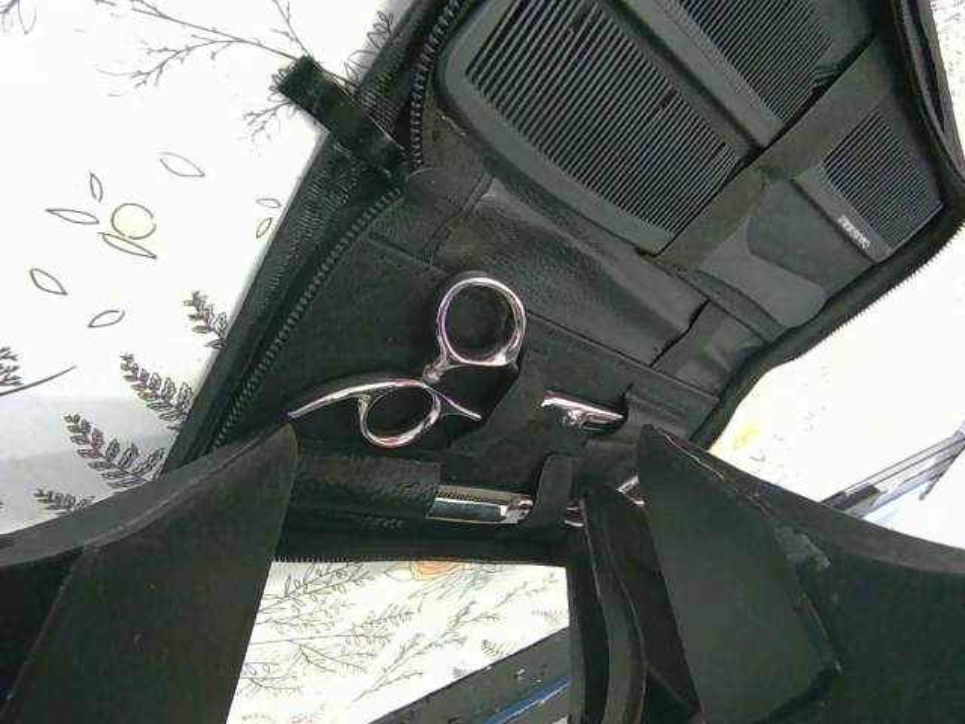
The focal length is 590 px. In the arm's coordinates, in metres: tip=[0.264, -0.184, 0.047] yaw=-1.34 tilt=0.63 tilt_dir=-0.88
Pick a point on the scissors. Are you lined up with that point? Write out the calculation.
Scissors: pixel (364, 388)
Where the gripper would land if lowered vertically: (429, 400)
Offset right in the picture ≈ -0.018 m
Offset up in the picture ≈ 0.010 m
Picture right, in the arm's axes = (cos(yaw), sin(yaw)) = (cos(-1.34), sin(-1.34)) = (0.229, -0.973)
Picture up, in the arm's axes = (-sin(yaw), cos(yaw)) = (0.973, 0.229)
Move = offset right · picture right + offset up · picture up = -0.018 · (0.229, -0.973) + 0.010 · (0.973, 0.229) = (0.006, 0.020) m
Goal = tip + move = (0.264, -0.184) + (0.006, 0.020) = (0.270, -0.164) m
Distance to move = √(0.006² + 0.020²) = 0.021 m
Lined up (within 0.02 m)? 0.021 ≥ 0.02, so no
